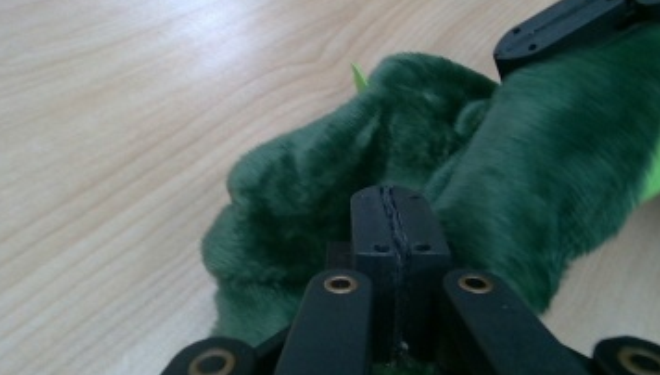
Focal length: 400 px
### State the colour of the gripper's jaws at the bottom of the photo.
The gripper's jaws are black.

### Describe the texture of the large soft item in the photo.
Plush and fuzzy

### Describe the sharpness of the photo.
Soft and slightly blurry

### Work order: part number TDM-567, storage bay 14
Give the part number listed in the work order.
The part number is TDM-567.

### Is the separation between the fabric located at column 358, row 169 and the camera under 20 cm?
yes

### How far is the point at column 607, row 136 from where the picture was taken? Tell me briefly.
Approximately 11.9 cm.

